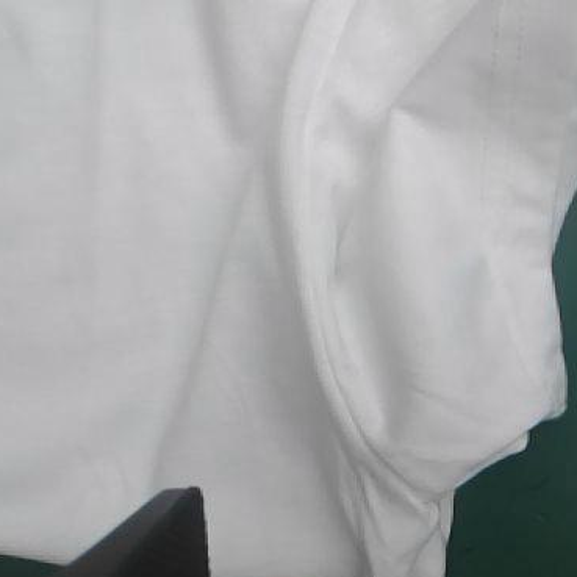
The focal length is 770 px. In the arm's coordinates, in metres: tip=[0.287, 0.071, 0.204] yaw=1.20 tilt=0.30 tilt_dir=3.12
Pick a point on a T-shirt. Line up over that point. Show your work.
T-shirt: pixel (222, 246)
Spot straight below the gripper: (431, 417)
Error right in the picture ≈ -0.068 m
Error up in the picture ≈ 0.050 m
Picture right, in the arm's axes = (cos(yaw), sin(yaw)) = (cos(1.20), sin(1.20)) = (0.362, 0.932)
Picture up, in the arm's axes = (-sin(yaw), cos(yaw)) = (-0.932, 0.362)
Move = error right × picture right + error up × picture up = -0.068 × (0.362, 0.932) + 0.050 × (-0.932, 0.362) = (-0.071, -0.045) m
New position = tip + move = (0.287, 0.071) + (-0.071, -0.045) = (0.216, 0.026) m
Length of the move = √((-0.071)² + (-0.045)²) = 0.084 m
Lined up to begin with (within 0.02 m)? 0.084 ≥ 0.02, so no
